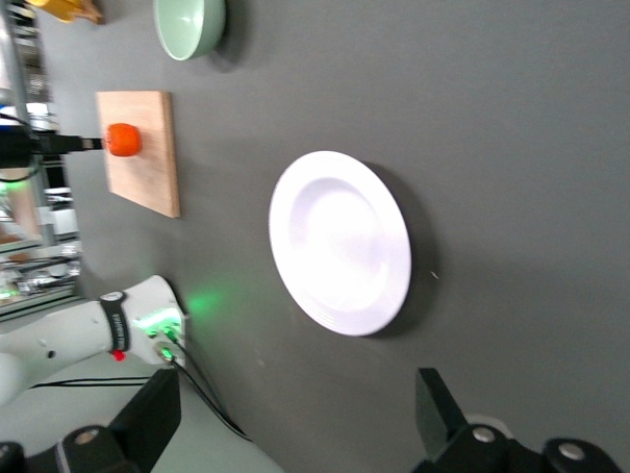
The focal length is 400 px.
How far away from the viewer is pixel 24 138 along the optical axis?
0.735m

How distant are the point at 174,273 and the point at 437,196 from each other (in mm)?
654

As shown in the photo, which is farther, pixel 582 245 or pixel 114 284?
pixel 114 284

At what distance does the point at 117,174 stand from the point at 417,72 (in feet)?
2.663

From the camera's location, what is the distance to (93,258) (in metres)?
1.297

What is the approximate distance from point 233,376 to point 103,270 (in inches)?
27.75

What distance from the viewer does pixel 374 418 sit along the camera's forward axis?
52.5cm

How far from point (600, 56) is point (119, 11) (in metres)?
0.854

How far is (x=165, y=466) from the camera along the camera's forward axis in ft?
2.358

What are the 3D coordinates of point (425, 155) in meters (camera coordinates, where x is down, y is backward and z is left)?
(-0.080, -0.400, -0.110)

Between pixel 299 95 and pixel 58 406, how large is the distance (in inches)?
32.58

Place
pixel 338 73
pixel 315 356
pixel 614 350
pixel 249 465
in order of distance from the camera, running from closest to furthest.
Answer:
1. pixel 614 350
2. pixel 338 73
3. pixel 315 356
4. pixel 249 465

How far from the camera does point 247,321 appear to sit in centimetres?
70.6

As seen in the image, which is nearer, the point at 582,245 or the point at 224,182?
the point at 582,245

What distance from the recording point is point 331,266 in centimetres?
51.1

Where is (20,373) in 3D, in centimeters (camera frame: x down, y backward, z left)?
(23.1, -67.3, 49.8)

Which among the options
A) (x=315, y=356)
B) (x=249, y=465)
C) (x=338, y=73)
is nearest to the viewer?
(x=338, y=73)

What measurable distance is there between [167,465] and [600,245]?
0.759 meters

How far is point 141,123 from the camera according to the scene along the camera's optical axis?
811 mm

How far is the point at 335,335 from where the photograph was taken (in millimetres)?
548

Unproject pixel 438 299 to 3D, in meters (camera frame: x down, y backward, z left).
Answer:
(0.066, -0.423, -0.130)

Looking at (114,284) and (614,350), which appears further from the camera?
(114,284)

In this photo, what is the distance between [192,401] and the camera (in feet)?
2.836
